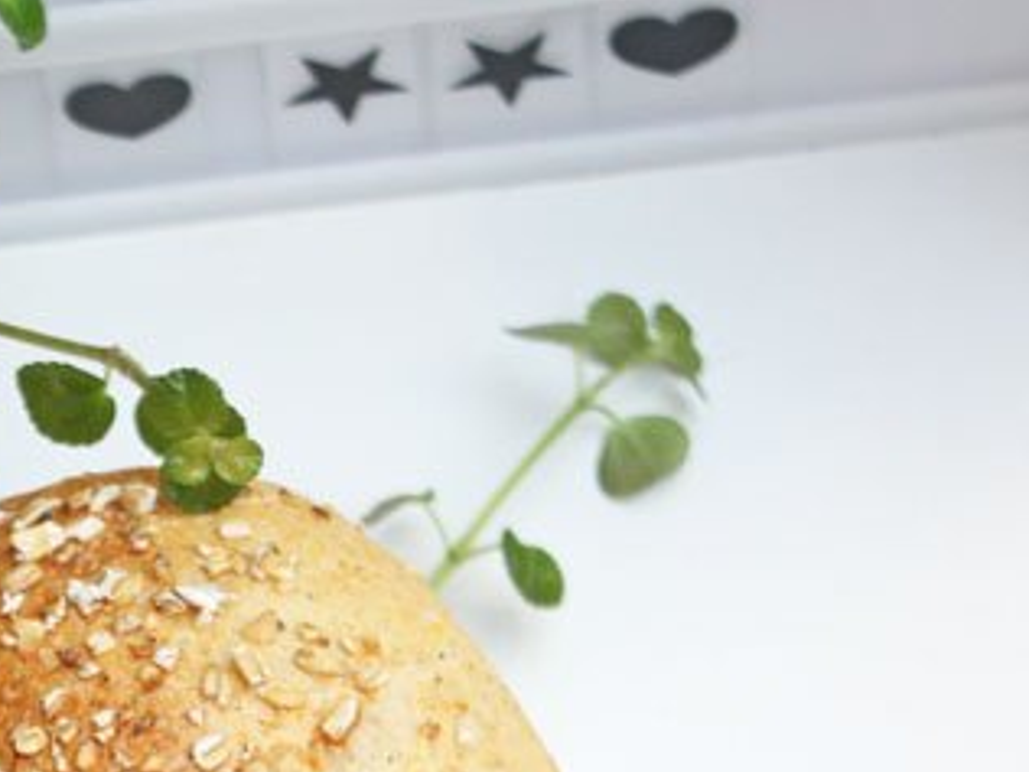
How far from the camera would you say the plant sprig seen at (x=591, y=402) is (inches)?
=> around 25.8 in
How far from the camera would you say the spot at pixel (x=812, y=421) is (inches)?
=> around 25.7 in
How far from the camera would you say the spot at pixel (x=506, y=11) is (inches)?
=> around 25.7 in
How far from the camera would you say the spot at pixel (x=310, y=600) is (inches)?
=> around 22.9 in
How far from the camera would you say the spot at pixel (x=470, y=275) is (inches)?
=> around 26.3 in
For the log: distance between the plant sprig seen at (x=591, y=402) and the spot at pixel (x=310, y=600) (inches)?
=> around 3.4 in
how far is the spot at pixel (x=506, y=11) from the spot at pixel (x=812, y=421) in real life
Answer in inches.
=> around 2.2 in
